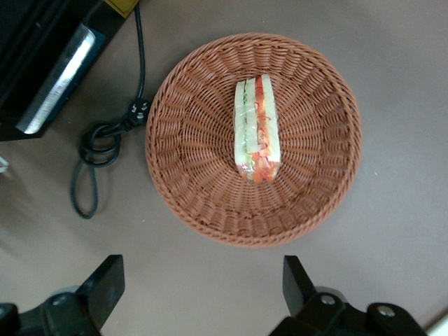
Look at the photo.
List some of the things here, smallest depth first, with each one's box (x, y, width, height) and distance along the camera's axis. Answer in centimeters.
- wrapped sandwich: [234, 74, 47, 109], 30.3 cm
- black electronic device: [0, 0, 125, 141], 30.4 cm
- brown wicker basket: [146, 33, 216, 214], 41.6 cm
- black power cable: [70, 3, 80, 216], 43.6 cm

